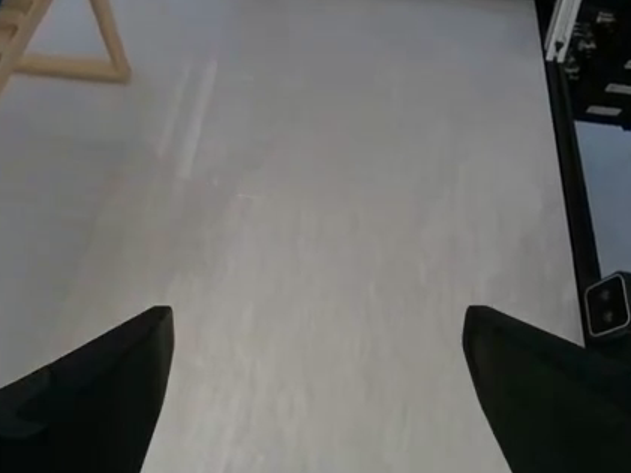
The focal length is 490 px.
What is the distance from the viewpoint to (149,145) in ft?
1.57

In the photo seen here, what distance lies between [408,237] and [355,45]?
25.4 cm

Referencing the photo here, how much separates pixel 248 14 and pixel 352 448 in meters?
0.49

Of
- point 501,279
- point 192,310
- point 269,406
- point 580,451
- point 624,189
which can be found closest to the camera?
point 580,451

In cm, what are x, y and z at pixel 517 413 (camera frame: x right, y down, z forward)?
(3.5, 3.1, 8.8)

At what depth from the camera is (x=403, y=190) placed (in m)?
0.48

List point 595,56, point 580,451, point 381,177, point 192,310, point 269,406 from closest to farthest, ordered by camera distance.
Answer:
point 580,451, point 269,406, point 192,310, point 381,177, point 595,56

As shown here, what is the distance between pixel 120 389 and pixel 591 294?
43.5 centimetres

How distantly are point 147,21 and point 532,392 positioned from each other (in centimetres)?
60.7

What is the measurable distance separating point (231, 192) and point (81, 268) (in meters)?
0.15

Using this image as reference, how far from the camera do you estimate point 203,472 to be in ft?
1.13

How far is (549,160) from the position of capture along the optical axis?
0.51m

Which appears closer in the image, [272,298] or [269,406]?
[269,406]

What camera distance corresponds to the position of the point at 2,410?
2.29 inches

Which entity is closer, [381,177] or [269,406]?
[269,406]

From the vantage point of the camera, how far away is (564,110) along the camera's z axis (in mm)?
547

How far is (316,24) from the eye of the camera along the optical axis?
23.01 inches

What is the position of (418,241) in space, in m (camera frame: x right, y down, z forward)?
(0.093, 0.005, 0.454)

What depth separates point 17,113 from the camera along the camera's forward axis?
1.594ft

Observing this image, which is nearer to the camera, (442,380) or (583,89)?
(442,380)

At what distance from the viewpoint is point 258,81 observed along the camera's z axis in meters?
0.53

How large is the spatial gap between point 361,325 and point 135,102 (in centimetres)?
33.2

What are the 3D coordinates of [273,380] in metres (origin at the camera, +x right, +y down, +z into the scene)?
(-0.034, 0.115, 0.382)
